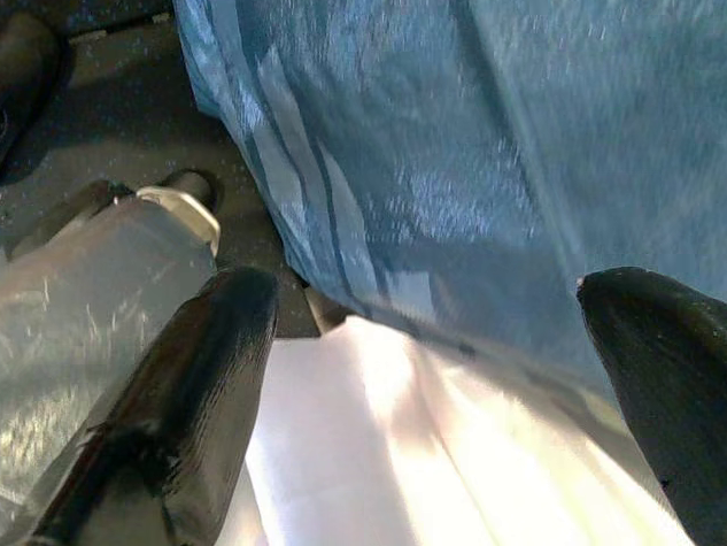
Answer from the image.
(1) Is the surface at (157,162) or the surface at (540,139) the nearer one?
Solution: the surface at (540,139)
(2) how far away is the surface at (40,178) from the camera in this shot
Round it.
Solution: approximately 0.56 meters
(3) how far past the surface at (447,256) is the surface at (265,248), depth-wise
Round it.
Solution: approximately 0.42 meters
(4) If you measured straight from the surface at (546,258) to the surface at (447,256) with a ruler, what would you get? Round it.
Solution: approximately 0.06 meters
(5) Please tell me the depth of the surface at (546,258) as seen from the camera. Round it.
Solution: approximately 0.17 meters
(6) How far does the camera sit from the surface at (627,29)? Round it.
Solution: approximately 0.11 meters
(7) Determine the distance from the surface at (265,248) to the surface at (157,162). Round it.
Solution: approximately 0.17 meters
